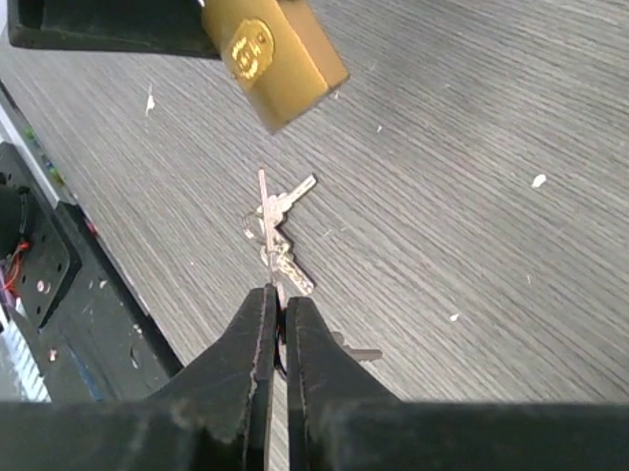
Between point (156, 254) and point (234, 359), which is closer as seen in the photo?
point (234, 359)

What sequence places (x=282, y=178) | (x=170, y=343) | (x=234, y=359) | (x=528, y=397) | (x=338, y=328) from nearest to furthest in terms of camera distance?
1. (x=234, y=359)
2. (x=528, y=397)
3. (x=338, y=328)
4. (x=282, y=178)
5. (x=170, y=343)

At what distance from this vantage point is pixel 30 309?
1.470ft

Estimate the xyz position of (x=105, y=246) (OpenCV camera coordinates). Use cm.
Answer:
(-15.4, 0.8, 43.0)

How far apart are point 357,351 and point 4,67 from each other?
0.529 meters

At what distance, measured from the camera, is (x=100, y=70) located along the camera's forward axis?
0.463 m

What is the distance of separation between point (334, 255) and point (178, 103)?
17.2 cm

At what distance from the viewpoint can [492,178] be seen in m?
0.239

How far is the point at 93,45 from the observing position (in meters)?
0.210

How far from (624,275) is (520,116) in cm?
7.3

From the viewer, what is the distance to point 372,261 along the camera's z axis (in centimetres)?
26.9

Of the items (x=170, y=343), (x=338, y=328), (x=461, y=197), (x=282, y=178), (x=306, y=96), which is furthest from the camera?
(x=170, y=343)

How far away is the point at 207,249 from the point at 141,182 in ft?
0.293

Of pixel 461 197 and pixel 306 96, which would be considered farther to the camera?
pixel 461 197

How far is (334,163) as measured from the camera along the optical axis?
0.961 feet

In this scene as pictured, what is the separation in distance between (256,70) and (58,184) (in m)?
0.342

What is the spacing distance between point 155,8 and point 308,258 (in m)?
0.134

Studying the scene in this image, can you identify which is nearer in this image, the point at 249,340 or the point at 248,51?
the point at 249,340

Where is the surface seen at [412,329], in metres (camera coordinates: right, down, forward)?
(0.041, 0.040, 0.250)

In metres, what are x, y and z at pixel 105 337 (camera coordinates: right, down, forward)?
(-0.140, 0.069, 0.391)

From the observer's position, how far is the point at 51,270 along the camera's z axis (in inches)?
17.15

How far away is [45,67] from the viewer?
53.0cm

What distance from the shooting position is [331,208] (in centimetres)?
28.9
